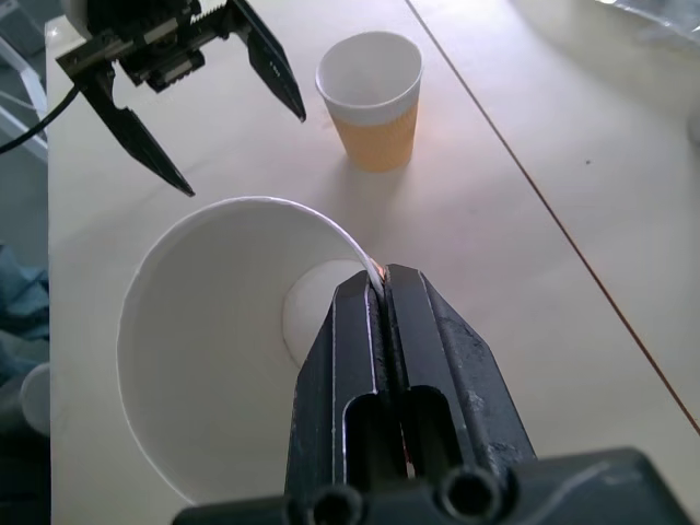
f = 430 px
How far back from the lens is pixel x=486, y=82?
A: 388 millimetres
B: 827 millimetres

A

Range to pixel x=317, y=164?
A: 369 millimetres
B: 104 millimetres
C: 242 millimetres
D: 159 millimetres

A

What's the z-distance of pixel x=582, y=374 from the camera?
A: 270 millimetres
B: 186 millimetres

A

